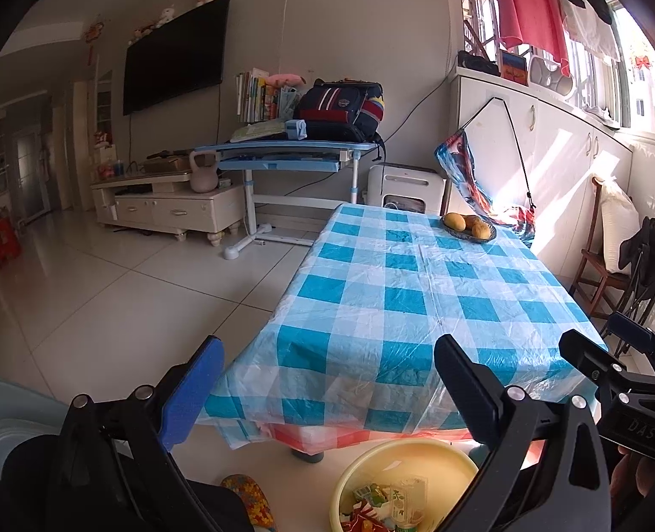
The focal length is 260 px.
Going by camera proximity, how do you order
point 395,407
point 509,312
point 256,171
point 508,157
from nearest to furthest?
point 395,407 < point 509,312 < point 508,157 < point 256,171

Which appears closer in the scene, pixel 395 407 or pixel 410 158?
pixel 395 407

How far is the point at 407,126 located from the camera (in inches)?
46.34

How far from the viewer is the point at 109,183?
1.46 metres

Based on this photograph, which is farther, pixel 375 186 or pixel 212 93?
pixel 212 93

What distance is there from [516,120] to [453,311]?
108.3cm

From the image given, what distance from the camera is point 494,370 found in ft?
0.74

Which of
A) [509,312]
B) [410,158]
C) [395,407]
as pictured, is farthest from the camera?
[410,158]

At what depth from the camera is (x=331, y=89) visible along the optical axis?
2.885ft

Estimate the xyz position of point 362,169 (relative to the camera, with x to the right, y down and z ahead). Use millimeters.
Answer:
(172, -474, 1224)

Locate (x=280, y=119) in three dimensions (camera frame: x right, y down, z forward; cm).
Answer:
(-22.5, -70.2, 110.5)

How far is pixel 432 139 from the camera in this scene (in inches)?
46.05

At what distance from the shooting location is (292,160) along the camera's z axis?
96.5 centimetres

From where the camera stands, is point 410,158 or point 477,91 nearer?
point 477,91

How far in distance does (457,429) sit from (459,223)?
440 mm

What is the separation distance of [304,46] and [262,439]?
5.552ft

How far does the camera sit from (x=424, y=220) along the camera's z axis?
2.004ft

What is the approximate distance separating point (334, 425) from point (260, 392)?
11.4cm

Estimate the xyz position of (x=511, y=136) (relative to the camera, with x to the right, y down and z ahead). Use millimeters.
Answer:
(811, -570, 840)

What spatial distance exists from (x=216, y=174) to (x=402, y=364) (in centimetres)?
142.3

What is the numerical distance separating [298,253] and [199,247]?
58.8 cm

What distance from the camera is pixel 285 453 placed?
1.600 ft

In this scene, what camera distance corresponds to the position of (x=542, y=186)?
88.5 centimetres
